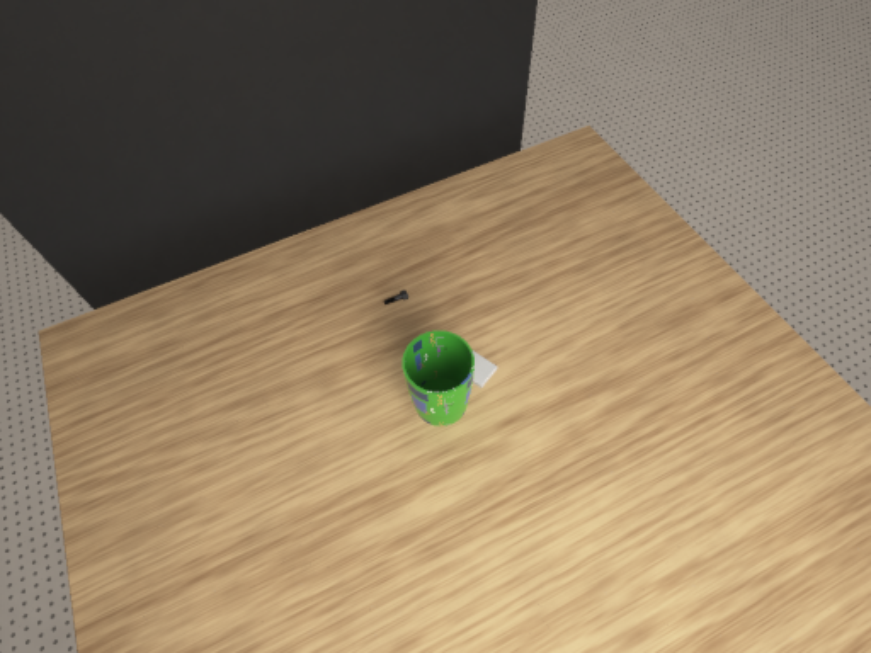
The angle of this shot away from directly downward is 32 degrees.
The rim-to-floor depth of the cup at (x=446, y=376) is 9.5 centimeters.
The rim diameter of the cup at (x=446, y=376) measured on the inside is 7.1 centimeters.
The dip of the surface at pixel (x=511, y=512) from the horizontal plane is 0 degrees.
